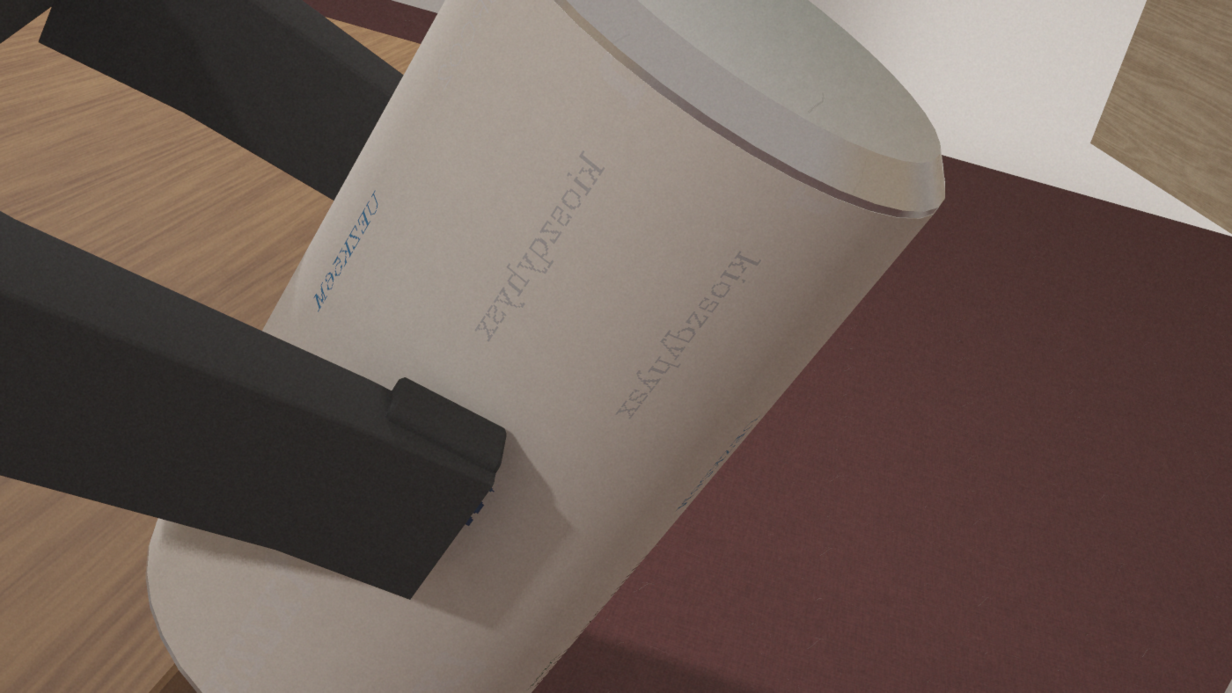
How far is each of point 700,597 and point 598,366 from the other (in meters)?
1.606

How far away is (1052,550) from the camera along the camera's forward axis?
6.749ft

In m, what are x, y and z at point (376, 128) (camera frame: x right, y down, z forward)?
(-0.031, -0.028, 0.166)

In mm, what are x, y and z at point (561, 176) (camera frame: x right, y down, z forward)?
(-6, -18, 139)

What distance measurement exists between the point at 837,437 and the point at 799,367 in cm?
212.4

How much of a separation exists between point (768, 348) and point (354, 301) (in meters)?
0.051

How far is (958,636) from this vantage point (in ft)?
5.818

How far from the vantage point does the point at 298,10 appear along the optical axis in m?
0.208

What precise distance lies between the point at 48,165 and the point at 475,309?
789mm

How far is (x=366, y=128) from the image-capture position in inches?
8.21

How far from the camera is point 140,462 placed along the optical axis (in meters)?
0.138

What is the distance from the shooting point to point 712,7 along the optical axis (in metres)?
0.150

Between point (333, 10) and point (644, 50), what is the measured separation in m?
4.424

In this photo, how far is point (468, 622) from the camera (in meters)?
0.171

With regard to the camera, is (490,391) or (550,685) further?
(550,685)

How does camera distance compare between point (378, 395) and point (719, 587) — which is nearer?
point (378, 395)

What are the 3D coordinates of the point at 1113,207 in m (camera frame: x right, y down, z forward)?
(1.684, -0.472, 4.341)

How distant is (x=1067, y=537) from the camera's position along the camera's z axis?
6.921ft

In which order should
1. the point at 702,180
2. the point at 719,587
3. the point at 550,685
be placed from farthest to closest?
the point at 719,587, the point at 550,685, the point at 702,180

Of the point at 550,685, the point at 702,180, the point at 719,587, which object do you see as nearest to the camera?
the point at 702,180

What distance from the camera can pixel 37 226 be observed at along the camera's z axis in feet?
2.478

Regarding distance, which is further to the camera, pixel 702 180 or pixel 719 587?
pixel 719 587

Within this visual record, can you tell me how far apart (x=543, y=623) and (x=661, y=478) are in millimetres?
30
